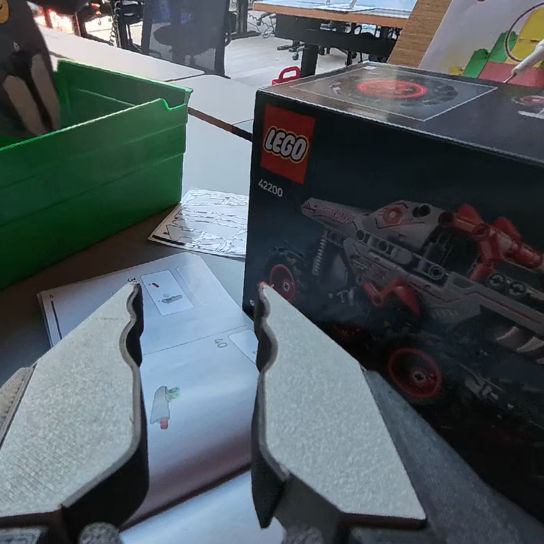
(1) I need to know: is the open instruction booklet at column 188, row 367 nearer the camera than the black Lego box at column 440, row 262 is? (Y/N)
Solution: N
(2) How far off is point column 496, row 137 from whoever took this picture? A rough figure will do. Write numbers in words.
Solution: sixteen centimetres
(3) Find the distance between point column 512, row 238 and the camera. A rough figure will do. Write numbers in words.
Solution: fifteen centimetres
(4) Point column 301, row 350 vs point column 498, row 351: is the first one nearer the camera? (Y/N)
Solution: Y
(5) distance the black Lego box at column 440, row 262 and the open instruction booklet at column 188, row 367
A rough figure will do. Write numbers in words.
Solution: thirteen centimetres
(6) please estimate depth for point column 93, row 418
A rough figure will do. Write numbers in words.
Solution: seven centimetres
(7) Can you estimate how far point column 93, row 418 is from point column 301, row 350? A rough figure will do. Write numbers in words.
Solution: five centimetres
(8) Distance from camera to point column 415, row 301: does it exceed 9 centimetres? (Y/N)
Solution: Y
